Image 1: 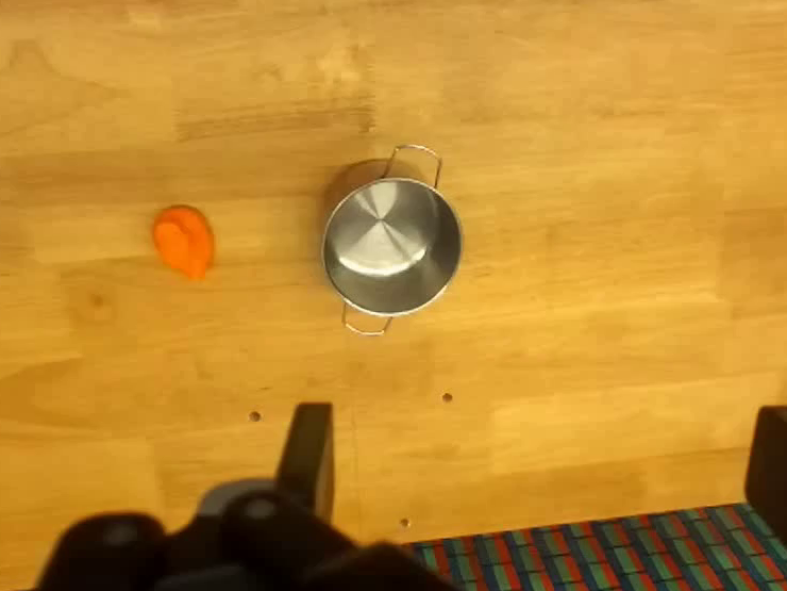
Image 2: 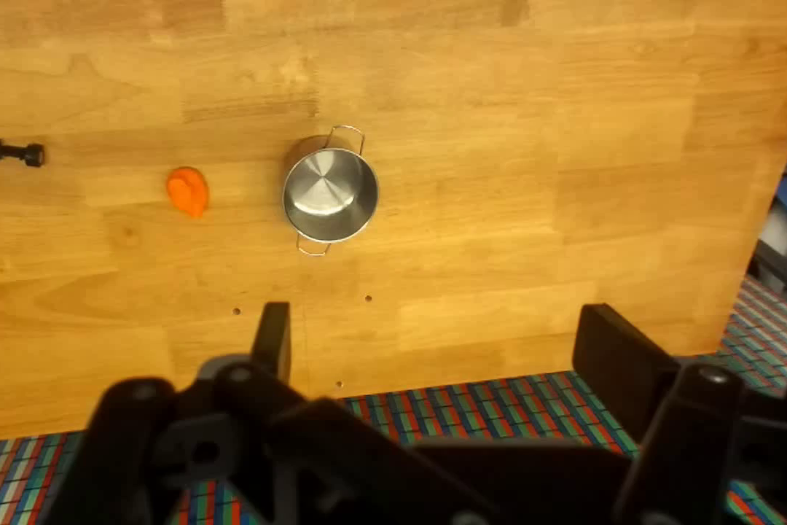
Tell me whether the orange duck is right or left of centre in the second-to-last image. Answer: left
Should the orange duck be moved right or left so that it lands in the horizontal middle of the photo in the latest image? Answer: right
